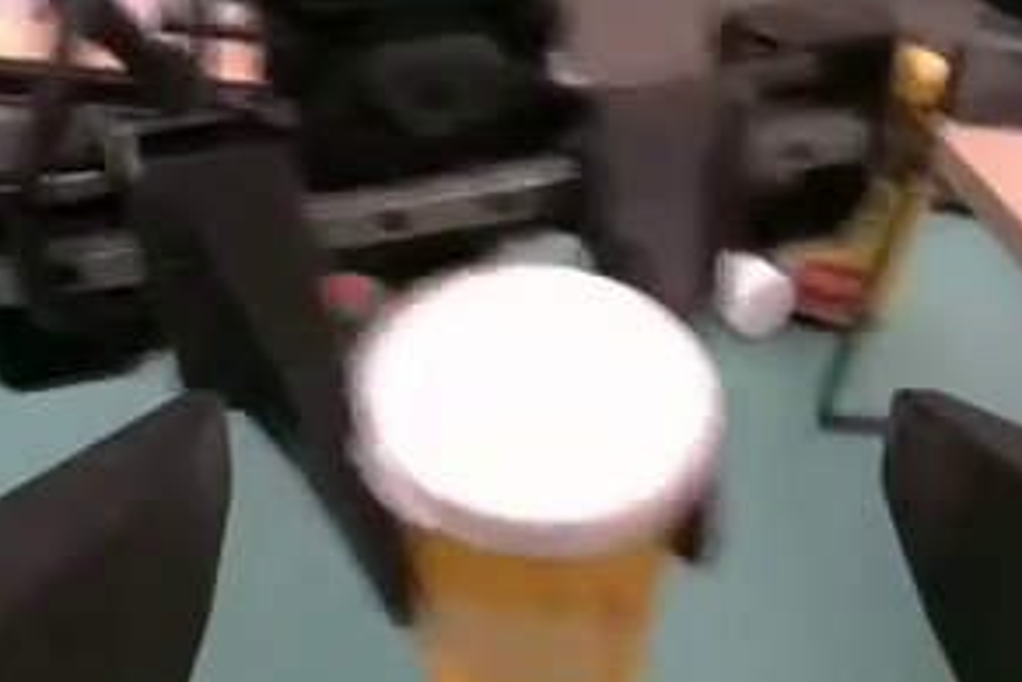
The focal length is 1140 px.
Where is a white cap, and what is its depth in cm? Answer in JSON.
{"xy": [537, 386], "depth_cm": 15.2}
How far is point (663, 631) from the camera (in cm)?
38.6
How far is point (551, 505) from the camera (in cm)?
13.7
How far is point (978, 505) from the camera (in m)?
0.090
